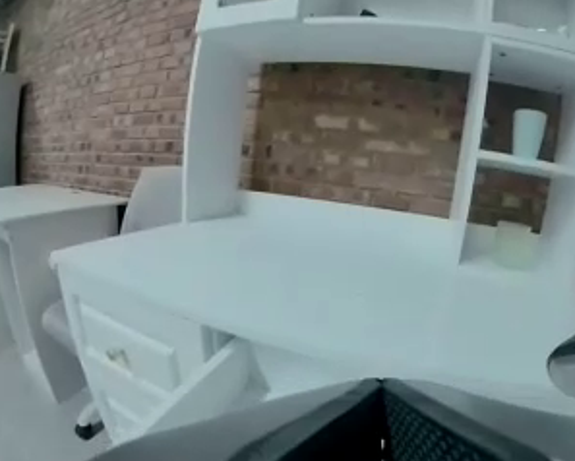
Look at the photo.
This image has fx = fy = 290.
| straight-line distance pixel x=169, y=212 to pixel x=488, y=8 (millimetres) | 1203 |
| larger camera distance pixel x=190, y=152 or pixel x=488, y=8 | pixel x=190, y=152 |
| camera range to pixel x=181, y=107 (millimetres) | 1199 |
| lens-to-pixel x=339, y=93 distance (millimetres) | 900 |
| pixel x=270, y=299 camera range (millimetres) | 409 |
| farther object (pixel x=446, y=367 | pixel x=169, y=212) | pixel x=169, y=212 |
